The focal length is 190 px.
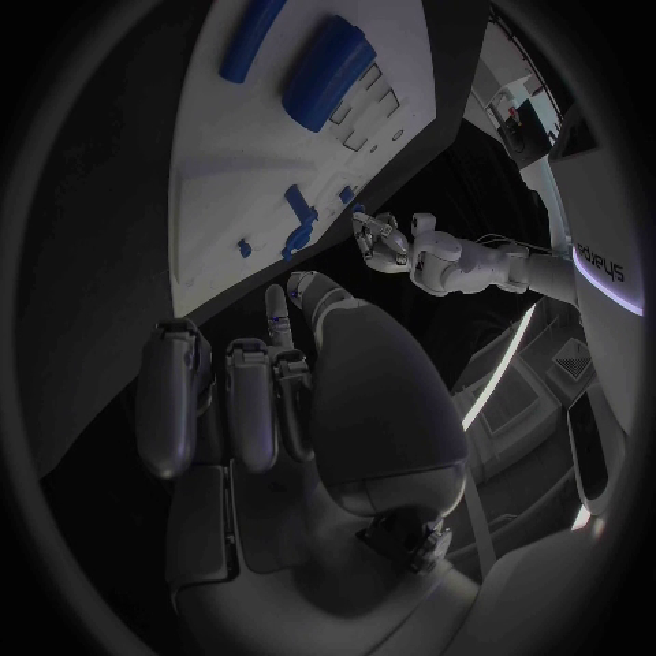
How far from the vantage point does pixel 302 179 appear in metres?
0.170

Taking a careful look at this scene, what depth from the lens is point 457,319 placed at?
3.663 feet

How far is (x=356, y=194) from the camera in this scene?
357 millimetres

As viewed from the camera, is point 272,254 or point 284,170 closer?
point 284,170

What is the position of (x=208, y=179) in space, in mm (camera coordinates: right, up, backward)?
(-72, 75, -90)

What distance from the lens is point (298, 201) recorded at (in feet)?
0.557

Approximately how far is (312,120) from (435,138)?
503 mm

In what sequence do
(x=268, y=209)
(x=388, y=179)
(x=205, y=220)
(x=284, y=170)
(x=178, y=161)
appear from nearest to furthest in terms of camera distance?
(x=178, y=161)
(x=205, y=220)
(x=284, y=170)
(x=268, y=209)
(x=388, y=179)

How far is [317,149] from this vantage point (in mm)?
159

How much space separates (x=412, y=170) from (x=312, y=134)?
0.541 metres

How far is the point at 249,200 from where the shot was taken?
139 mm

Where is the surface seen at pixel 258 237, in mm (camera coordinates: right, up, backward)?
(-78, 88, -210)

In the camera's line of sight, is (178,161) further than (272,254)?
No

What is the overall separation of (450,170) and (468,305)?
0.998 metres

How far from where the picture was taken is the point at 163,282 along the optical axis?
0.149 metres

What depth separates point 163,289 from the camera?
0.510 feet

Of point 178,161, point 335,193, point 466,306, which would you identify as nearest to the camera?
point 178,161

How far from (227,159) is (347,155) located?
6.68 inches

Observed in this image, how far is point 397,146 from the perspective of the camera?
0.258m

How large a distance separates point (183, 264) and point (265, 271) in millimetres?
255

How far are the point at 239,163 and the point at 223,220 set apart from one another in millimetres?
43

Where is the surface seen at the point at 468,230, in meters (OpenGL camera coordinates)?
(1.237, 0.655, -1.195)

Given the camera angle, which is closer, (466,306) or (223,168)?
(223,168)
